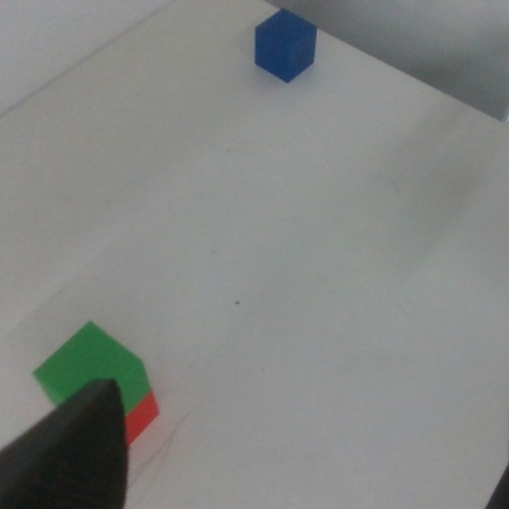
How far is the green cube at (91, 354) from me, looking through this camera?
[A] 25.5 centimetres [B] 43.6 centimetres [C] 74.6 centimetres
[B] 43.6 centimetres
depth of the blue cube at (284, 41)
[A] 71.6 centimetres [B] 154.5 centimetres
[A] 71.6 centimetres
